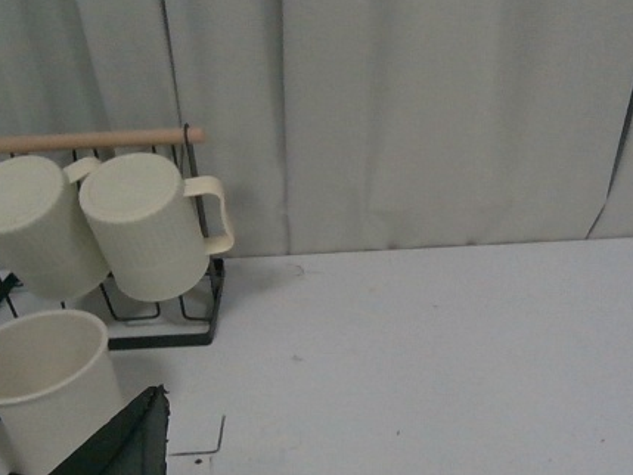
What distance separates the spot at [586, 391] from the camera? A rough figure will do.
46 centimeters
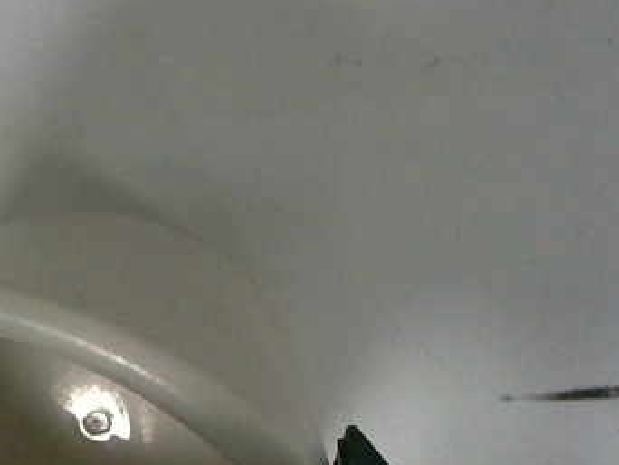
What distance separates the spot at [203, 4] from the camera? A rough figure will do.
15 centimeters
